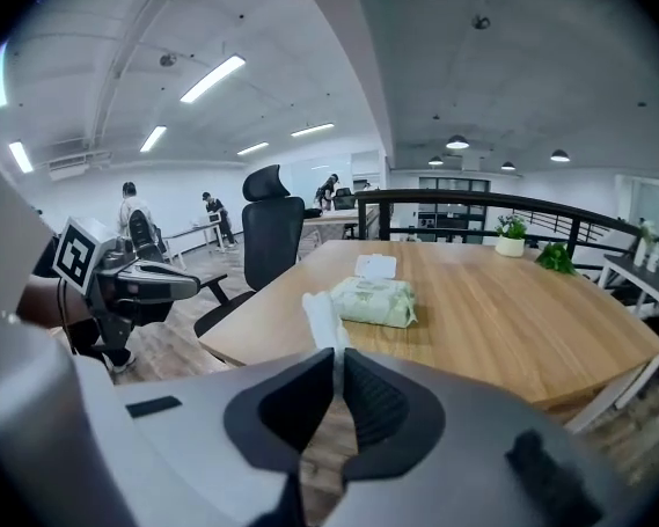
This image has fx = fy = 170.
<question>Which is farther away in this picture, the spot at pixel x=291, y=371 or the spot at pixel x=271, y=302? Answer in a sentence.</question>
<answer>The spot at pixel x=271, y=302 is the more distant one.</answer>
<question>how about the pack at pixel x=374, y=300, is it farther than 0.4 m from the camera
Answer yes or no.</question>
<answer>No.</answer>
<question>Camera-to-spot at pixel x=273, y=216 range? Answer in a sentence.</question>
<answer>I'd say 0.93 m.</answer>
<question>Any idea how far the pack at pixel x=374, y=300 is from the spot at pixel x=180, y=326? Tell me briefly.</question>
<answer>Close to 2.23 m.</answer>
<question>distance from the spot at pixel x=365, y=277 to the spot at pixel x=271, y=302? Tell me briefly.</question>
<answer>About 0.25 m, straight-line.</answer>
